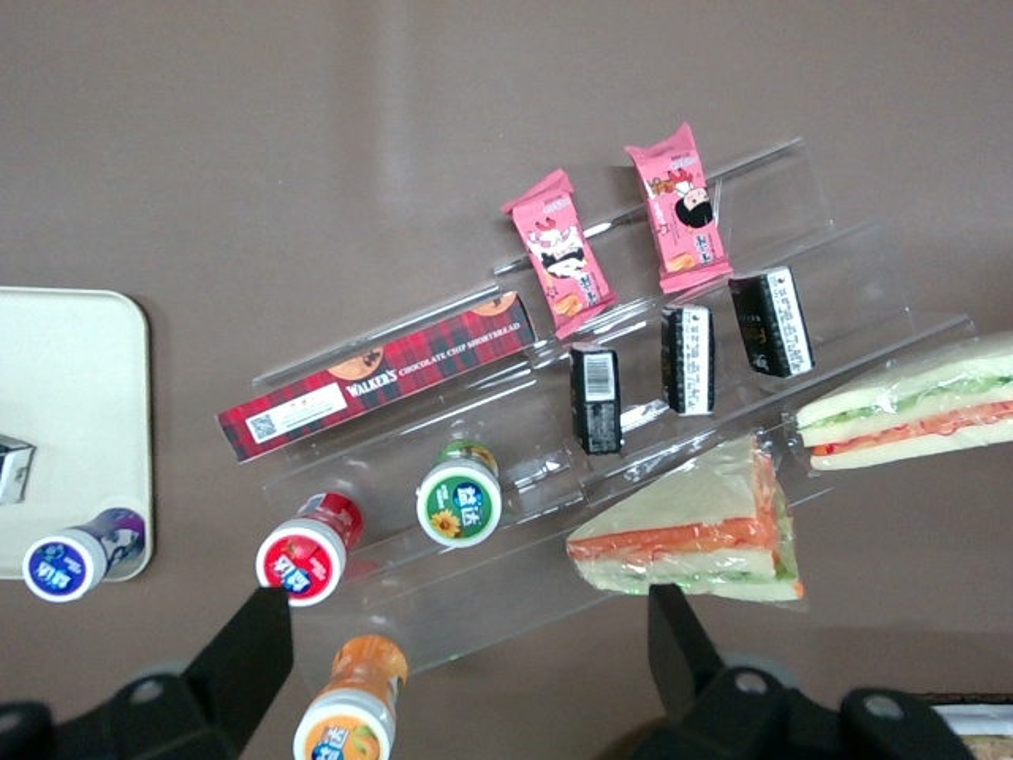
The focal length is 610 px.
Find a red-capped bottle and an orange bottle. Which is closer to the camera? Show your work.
Red-capped bottle: at (304, 556), depth ≈ 39.3 cm
Orange bottle: at (350, 722), depth ≈ 35.3 cm
Comparison: 35.3 < 39.3
Answer: orange bottle
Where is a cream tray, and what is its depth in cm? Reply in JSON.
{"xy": [64, 380], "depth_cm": 54.4}
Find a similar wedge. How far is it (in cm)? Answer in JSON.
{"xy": [692, 539], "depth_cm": 34.4}
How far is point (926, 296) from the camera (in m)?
0.556
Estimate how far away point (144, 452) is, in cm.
55.1
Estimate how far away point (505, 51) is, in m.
0.527
